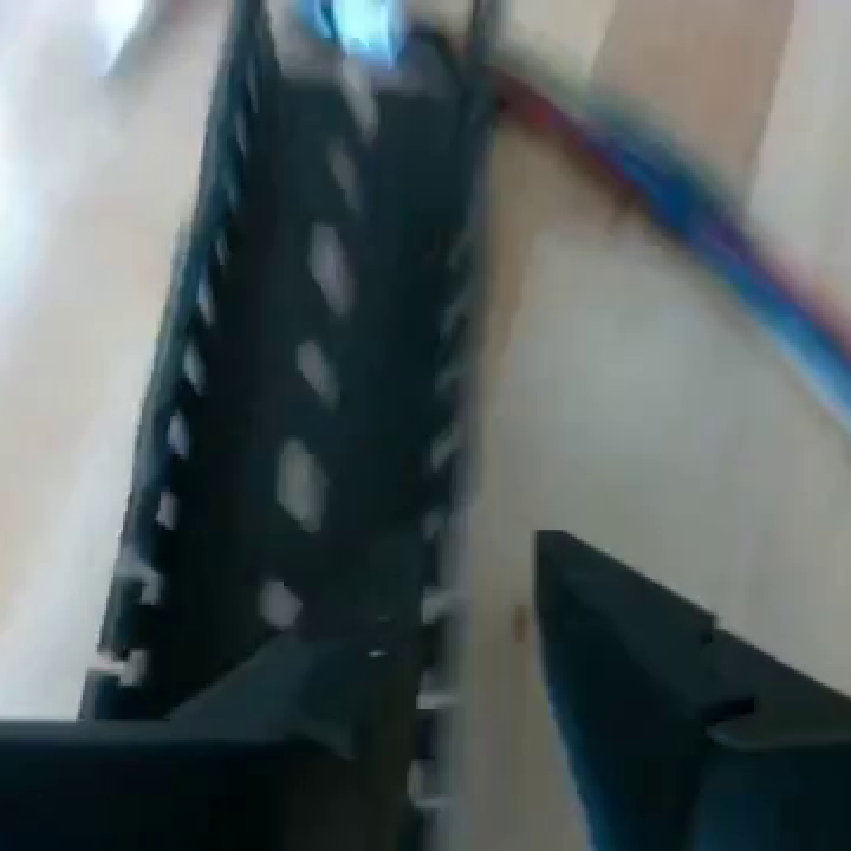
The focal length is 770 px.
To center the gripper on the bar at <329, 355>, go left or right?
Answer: left
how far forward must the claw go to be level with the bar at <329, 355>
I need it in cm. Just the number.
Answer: 6.5
